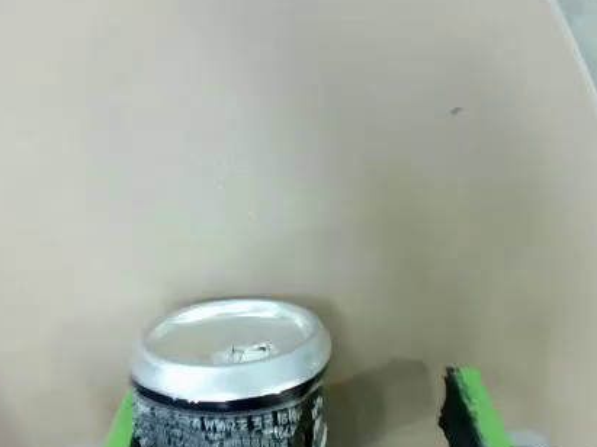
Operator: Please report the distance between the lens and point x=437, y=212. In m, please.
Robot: 0.153 metres
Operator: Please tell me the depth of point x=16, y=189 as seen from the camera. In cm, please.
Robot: 15.2 centimetres
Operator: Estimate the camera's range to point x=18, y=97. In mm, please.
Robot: 148 millimetres
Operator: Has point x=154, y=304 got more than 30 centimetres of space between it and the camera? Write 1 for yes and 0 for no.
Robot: 0
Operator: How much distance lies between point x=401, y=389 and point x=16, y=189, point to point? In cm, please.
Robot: 14.0 centimetres
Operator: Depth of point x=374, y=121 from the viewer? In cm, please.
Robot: 15.0 centimetres
